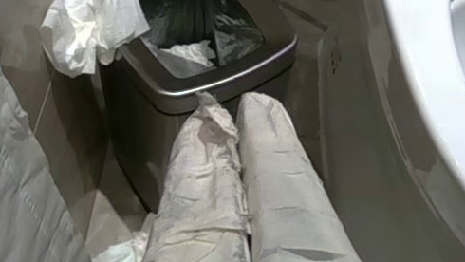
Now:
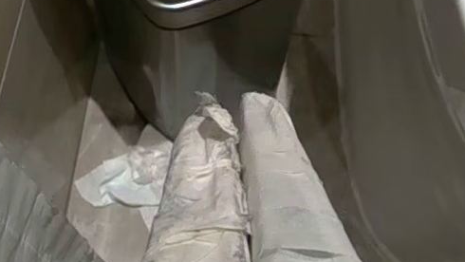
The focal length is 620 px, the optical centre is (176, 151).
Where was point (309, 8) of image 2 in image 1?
[297, 113]
